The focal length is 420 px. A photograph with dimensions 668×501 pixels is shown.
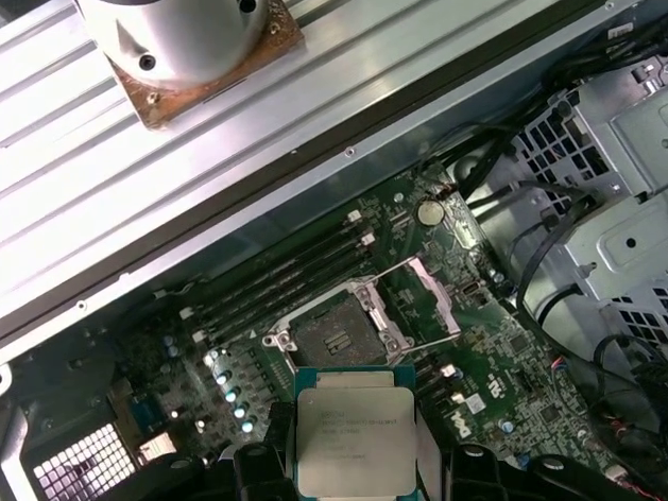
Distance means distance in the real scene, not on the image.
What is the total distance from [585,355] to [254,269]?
27.7cm

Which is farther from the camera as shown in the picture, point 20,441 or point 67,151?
point 67,151

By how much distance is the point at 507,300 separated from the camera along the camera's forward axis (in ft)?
1.086

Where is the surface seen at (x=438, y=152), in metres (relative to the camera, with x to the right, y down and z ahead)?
(0.084, -0.080, 0.343)

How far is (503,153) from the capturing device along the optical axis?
35.8 cm

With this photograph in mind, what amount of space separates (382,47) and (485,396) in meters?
0.305

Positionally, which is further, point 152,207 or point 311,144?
point 152,207

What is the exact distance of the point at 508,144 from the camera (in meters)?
0.346

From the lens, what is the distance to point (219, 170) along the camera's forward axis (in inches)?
14.30

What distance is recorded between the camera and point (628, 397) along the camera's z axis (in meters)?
0.320

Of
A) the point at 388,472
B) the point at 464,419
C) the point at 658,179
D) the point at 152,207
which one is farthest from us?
the point at 152,207

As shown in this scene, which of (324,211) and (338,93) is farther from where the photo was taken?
(338,93)

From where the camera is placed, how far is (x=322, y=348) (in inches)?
12.87

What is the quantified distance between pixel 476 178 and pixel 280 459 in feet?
0.955

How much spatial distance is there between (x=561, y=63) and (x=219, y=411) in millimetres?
347

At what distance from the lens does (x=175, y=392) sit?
0.327 m

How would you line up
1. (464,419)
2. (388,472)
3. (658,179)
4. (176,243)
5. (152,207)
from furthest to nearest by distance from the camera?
(152,207) > (464,419) > (658,179) > (176,243) > (388,472)

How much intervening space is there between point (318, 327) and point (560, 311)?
7.80 inches

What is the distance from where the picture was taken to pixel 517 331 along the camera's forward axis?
1.079 feet

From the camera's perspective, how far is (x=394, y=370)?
16.3cm

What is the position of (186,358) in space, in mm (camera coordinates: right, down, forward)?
(-116, 85, 329)

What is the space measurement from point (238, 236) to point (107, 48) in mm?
198

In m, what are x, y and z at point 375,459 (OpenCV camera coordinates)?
(0.015, 0.074, 0.148)
